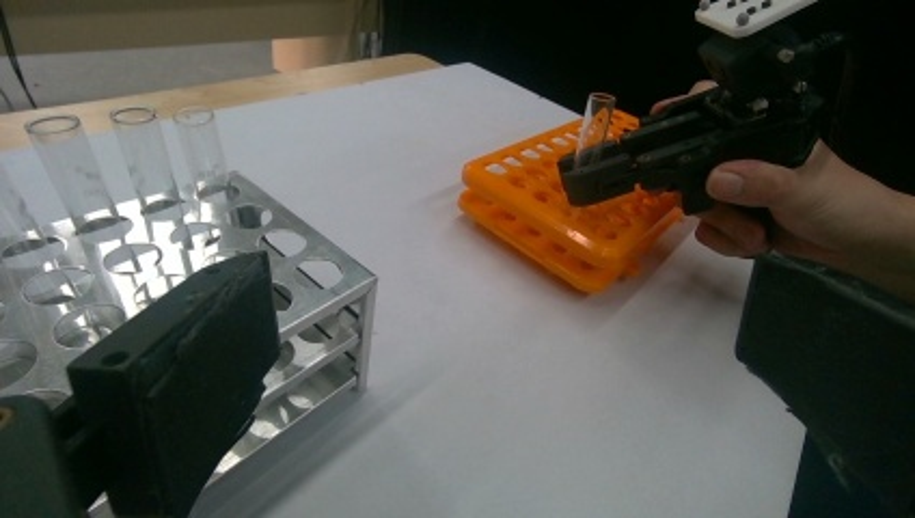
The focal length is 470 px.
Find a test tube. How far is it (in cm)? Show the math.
Location: (134, 119)
Edges: (130, 107), (166, 216)
Span in pixels = sqrt((166 - 130)^2 + (216 - 107)^2) = 115 px
Physical span ≈ 4.4 cm
Depth = focal length * physical span / span in pixels = 470 * 4.4 / 115 = 18.0 cm
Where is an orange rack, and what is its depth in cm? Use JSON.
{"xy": [585, 242], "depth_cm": 28.7}
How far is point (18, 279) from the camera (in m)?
0.155
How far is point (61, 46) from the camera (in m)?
1.249
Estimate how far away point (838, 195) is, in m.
0.257
